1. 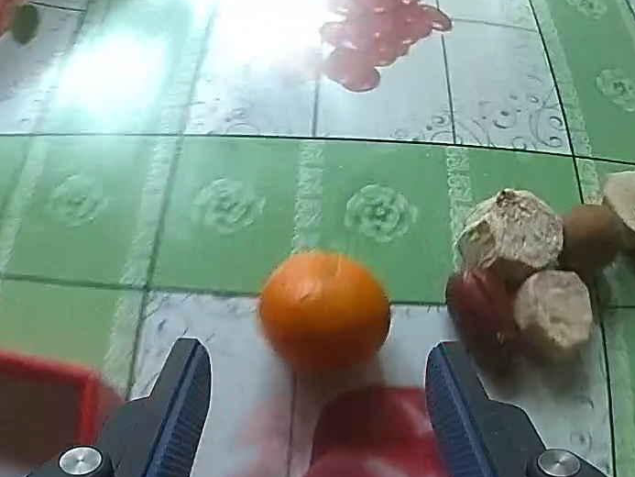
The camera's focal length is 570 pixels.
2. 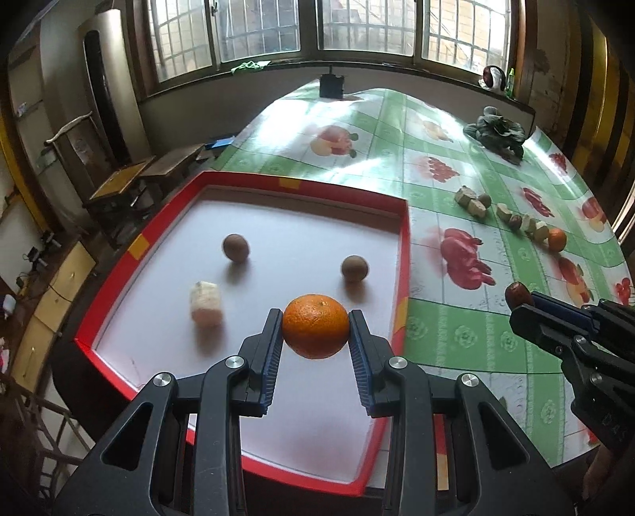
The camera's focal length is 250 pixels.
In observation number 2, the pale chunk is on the left.
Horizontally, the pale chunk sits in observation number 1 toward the right.
